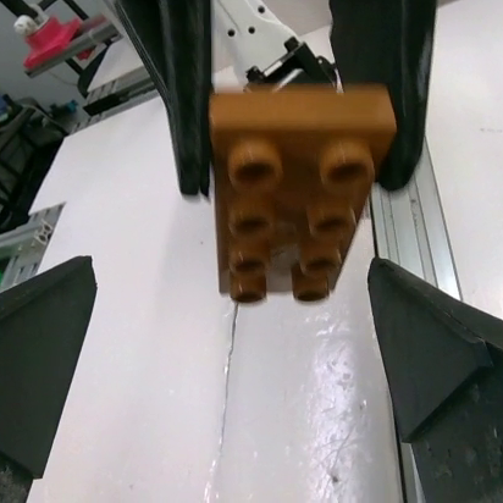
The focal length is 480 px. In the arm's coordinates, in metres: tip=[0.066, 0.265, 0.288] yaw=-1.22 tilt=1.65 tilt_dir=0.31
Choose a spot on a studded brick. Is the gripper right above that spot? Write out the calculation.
Studded brick: pixel (299, 192)
Where the gripper would land: (423, 490)
Gap right in the image ≈ 0.039 m, after correcting for the viewing angle (in raw pixels, the point is left of the landing spot)
Gap up in the image ≈ -0.025 m, after correcting for the viewing angle (in raw pixels, the point is above the landing spot)
Image right, in the arm's axes = (cos(yaw), sin(yaw)) = (cos(-1.22), sin(-1.22)) = (0.344, -0.939)
Image up, in the arm's axes = (-sin(yaw), cos(yaw)) = (0.939, 0.344)
Move = gap right * image right + gap up * image up = 0.039 * (0.344, -0.939) + (-0.025) * (0.939, 0.344) = (-0.010, -0.045) m
Goal = tip + move = (0.066, 0.265) + (-0.010, -0.045) = (0.056, 0.220) m
Length of the move = sqrt((-0.010)^2 + (-0.045)^2) = 0.046 m
Lined up (within 0.02 m)? 0.046 >= 0.02, so no
